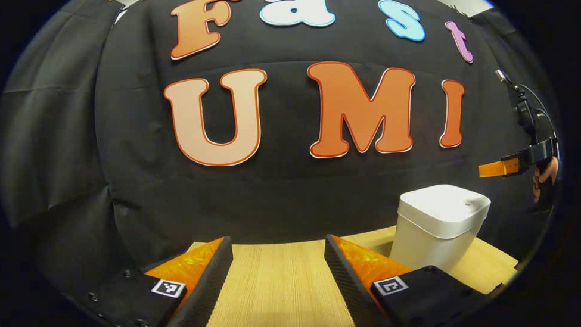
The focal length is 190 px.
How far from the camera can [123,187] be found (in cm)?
40.6

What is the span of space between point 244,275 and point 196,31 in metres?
0.851

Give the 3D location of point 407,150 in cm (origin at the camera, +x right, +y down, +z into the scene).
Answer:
(36.9, -4.0, 51.9)

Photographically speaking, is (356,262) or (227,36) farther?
(227,36)

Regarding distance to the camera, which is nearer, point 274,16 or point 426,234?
point 426,234

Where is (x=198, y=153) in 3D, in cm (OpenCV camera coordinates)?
(-26.6, -2.9, 50.4)

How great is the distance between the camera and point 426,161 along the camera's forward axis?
1.719ft

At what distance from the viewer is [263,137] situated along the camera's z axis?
499mm

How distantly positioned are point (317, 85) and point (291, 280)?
59.4cm

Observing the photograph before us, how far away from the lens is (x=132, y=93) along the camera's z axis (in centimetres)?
42.0

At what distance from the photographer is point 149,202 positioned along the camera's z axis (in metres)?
0.474

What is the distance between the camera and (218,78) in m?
0.459

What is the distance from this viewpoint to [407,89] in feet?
1.532

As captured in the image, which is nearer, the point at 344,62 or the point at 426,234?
the point at 426,234

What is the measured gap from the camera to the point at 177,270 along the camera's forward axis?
0.083m

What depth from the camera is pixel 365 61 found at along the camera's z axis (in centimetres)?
44.9

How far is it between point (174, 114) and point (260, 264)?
57.2 cm

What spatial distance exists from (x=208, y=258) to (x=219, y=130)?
0.450 m

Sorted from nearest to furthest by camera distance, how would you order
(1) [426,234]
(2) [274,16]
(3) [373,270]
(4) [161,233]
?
(3) [373,270] < (1) [426,234] < (2) [274,16] < (4) [161,233]

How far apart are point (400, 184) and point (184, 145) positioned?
2.274ft

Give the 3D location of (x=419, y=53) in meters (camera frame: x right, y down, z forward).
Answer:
(0.453, -0.415, 0.430)

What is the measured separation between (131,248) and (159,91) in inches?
23.63

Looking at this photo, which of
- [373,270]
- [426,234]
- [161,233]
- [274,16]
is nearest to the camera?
[373,270]
